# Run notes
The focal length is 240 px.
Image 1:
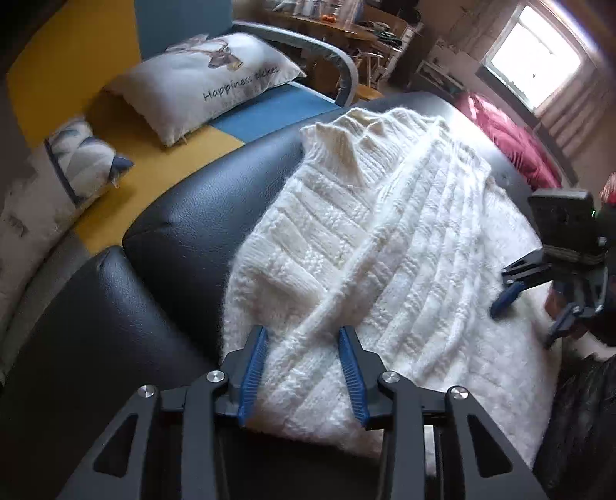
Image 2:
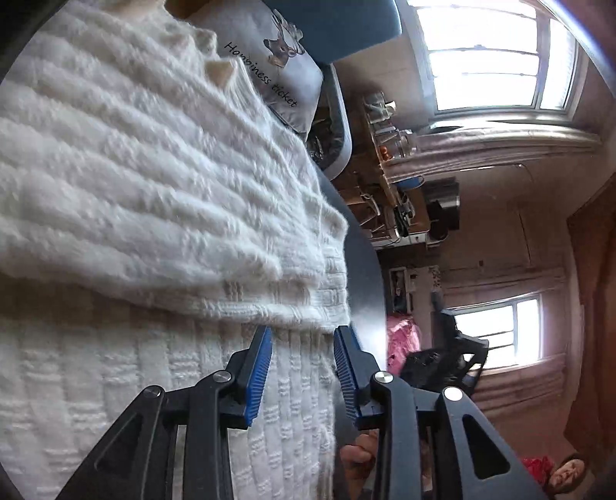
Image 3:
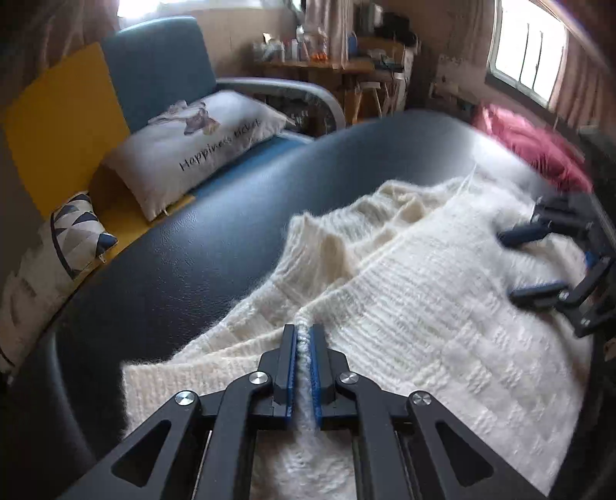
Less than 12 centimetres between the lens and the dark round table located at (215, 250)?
No.
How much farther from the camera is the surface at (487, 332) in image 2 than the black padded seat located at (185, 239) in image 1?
216.7 centimetres.
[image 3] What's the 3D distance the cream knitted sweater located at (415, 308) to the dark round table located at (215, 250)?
15.6 centimetres.
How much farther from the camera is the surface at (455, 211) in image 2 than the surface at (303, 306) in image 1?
205.3 centimetres.
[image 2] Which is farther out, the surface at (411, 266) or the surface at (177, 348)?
The surface at (411, 266).
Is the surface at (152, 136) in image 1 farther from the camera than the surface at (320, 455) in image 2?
Yes.
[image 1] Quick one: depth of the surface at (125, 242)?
15.4 centimetres.
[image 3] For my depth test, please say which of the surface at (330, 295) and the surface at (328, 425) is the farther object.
The surface at (330, 295).
